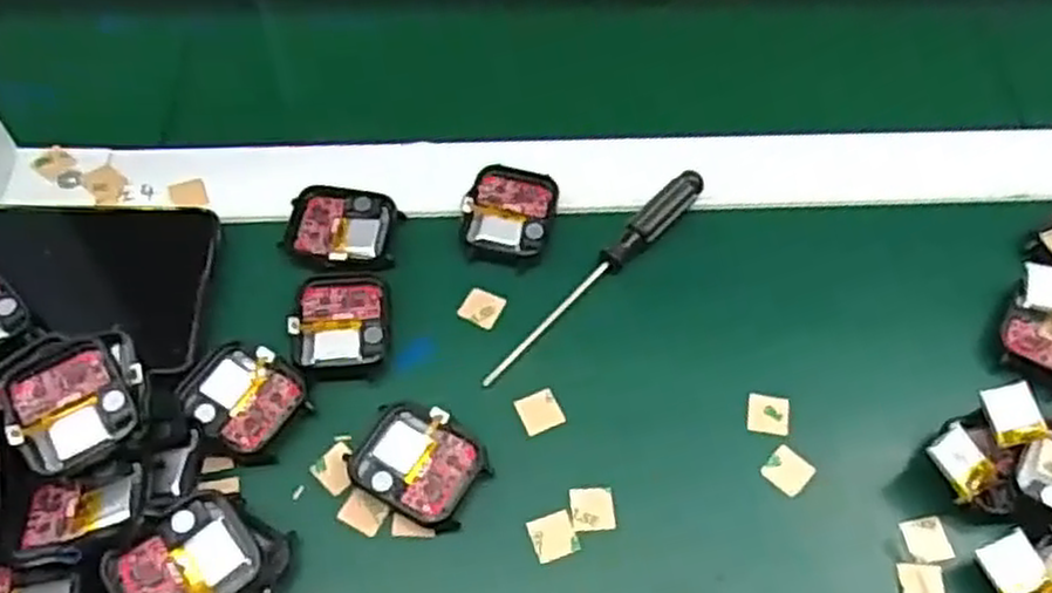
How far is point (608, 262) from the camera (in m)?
0.36
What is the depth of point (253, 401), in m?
0.32
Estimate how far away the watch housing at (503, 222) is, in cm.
37.7
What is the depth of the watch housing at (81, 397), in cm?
29.9
